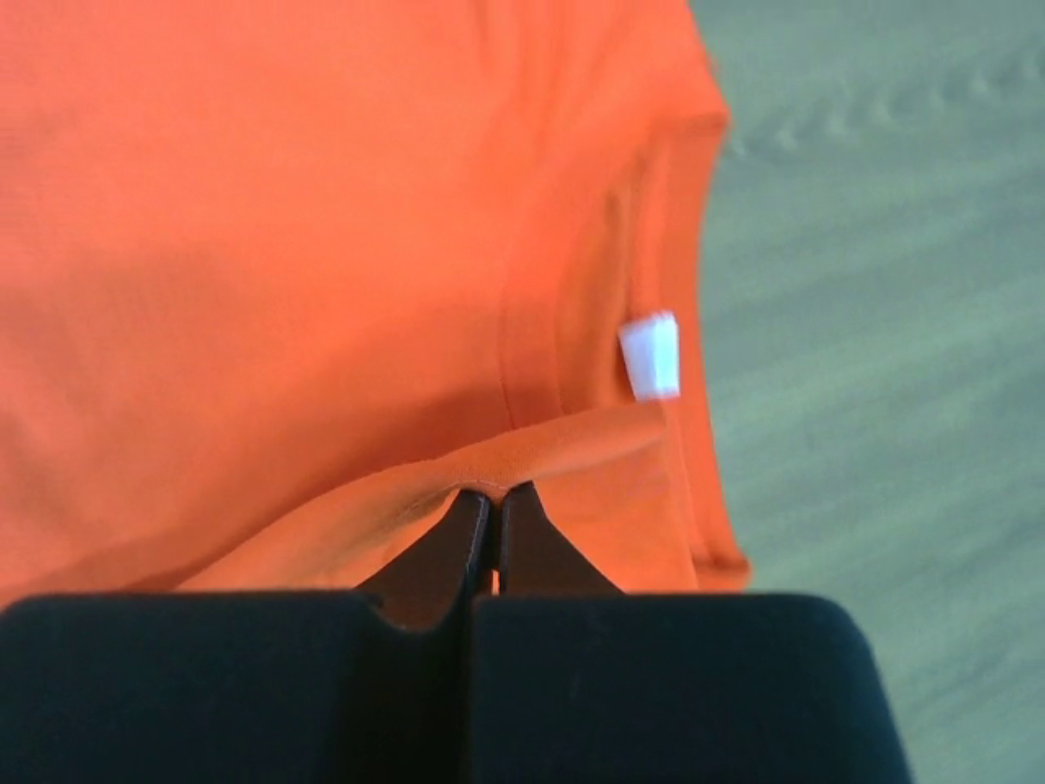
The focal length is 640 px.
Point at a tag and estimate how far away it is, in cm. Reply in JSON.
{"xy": [650, 338], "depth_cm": 22.9}
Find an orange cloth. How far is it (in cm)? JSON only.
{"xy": [332, 249], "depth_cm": 21.0}
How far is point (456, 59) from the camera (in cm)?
20.8
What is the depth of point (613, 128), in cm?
22.6
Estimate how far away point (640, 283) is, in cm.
24.0
